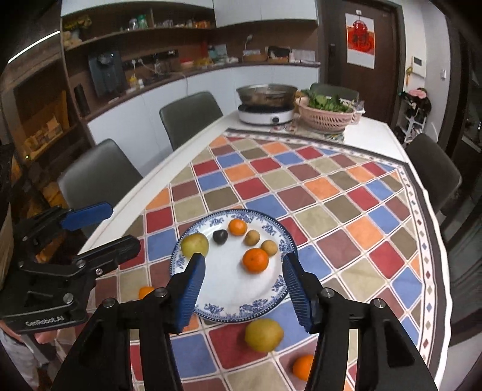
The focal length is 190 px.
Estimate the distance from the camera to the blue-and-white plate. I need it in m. 0.264 m
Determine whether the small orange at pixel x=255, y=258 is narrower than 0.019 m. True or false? false
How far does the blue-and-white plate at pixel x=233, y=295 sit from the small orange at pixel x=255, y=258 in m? 0.068 m
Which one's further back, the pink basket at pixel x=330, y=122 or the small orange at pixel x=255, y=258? the pink basket
